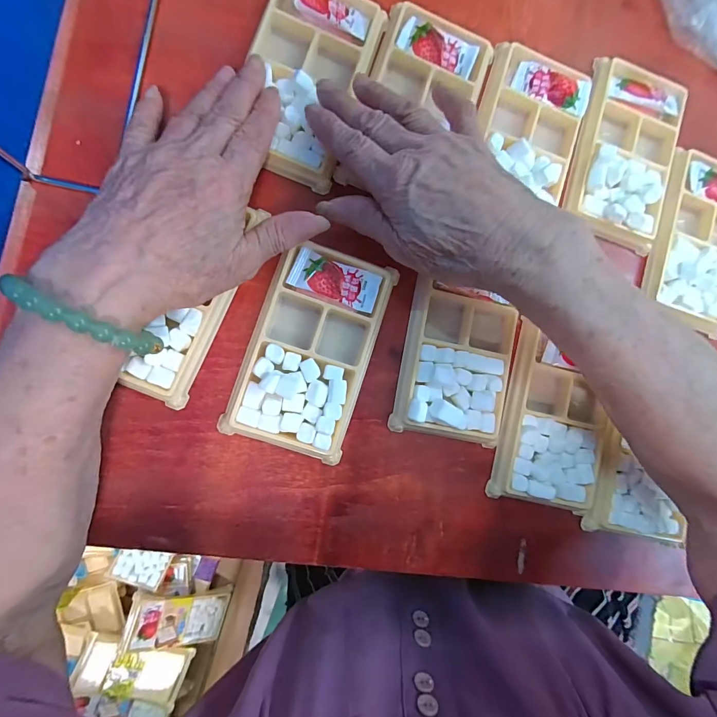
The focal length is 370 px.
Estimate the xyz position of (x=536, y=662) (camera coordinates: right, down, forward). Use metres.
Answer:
(0.112, 0.191, 0.230)

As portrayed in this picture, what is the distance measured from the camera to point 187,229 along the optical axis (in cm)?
18.7

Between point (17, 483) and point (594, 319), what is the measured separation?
288 mm

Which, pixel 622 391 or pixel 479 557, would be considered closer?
pixel 622 391

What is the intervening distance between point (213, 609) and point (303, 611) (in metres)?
0.354

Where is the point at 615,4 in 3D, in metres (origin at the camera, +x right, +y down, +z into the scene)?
(0.207, -0.285, 0.295)

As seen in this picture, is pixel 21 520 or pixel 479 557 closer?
pixel 21 520

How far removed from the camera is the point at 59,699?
17.9cm

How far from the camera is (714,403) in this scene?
180mm

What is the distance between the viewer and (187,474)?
9.12 inches

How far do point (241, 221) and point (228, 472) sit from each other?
6.06 inches

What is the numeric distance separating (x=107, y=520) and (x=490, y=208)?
0.933 ft

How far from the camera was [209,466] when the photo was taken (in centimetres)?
23.4

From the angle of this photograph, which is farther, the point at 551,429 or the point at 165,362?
the point at 551,429

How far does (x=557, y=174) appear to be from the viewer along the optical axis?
0.877 feet

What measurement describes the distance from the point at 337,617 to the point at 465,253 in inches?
10.73

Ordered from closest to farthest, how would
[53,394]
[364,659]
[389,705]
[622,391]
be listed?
[53,394]
[622,391]
[389,705]
[364,659]

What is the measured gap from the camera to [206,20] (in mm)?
248

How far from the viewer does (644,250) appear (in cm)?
28.7

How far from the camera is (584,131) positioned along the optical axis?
0.283 m

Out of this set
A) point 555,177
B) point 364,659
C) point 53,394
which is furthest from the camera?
point 555,177

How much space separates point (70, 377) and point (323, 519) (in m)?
0.165

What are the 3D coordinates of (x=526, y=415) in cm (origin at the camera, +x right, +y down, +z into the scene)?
(11.9, 4.0, 26.0)
